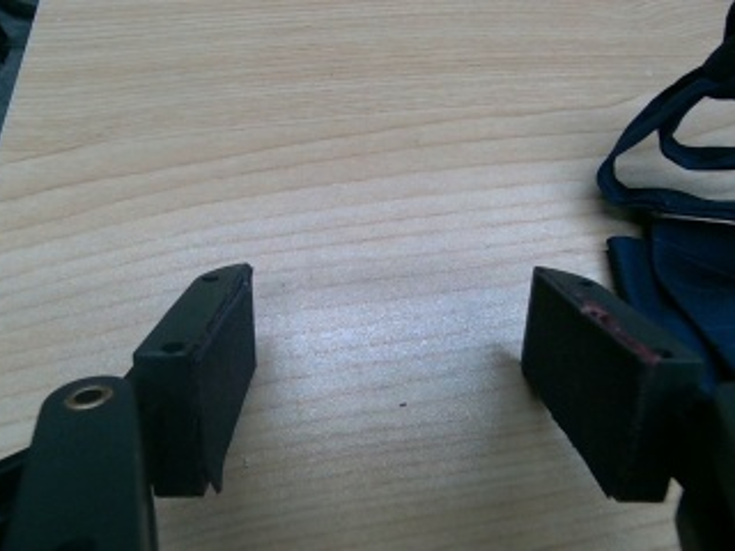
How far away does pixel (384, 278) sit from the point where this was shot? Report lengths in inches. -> 4.6
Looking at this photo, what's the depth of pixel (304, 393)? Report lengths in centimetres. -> 10.3
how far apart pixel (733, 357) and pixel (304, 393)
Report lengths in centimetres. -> 8.2
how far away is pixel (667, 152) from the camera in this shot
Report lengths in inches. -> 4.8
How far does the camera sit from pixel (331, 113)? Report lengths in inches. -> 5.6
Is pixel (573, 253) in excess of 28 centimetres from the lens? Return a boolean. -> false
